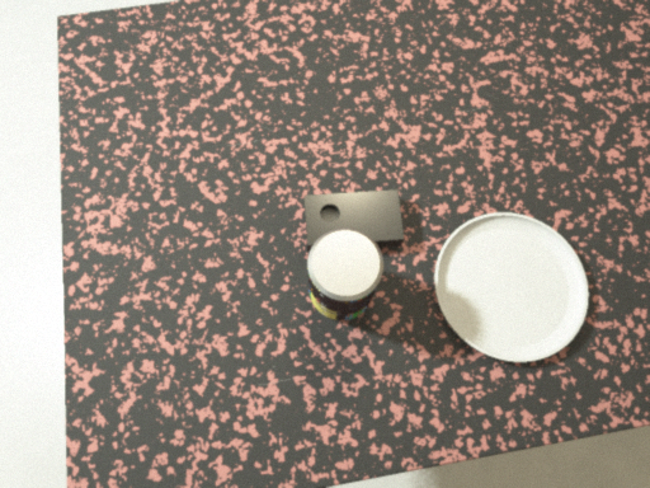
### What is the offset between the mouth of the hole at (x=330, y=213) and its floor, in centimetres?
1.4

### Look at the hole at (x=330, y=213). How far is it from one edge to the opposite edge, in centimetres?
2.3

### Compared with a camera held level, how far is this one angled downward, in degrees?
71

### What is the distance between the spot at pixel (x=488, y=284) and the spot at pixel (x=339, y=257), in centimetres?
20.7

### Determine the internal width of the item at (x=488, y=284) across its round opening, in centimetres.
16.9

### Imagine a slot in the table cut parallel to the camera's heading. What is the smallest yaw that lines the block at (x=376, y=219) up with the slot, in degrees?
84

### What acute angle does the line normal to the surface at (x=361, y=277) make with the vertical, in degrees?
0

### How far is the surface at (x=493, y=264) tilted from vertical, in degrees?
90

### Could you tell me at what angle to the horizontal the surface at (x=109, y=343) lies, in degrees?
0

